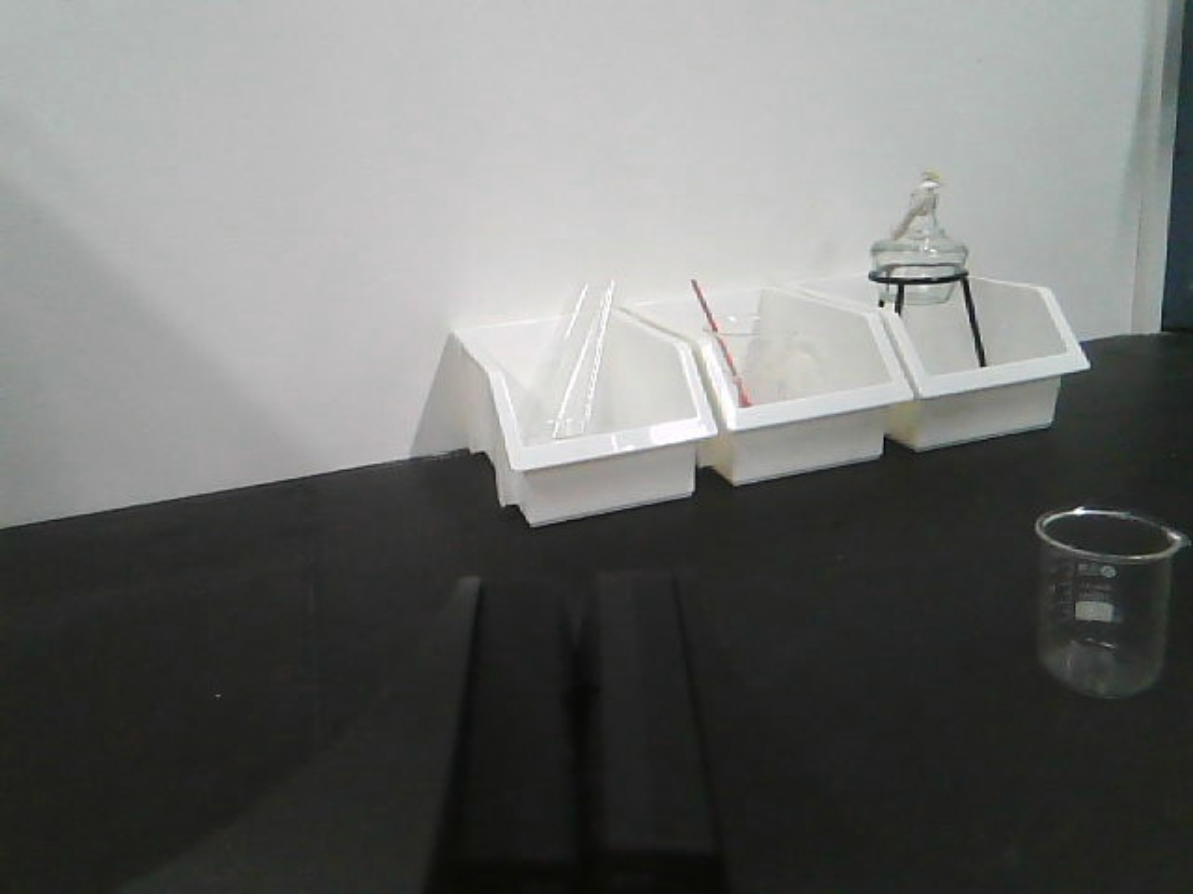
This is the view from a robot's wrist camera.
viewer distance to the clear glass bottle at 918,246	30.2 inches
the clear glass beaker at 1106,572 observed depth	15.9 inches
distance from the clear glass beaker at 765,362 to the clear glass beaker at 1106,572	18.7 inches
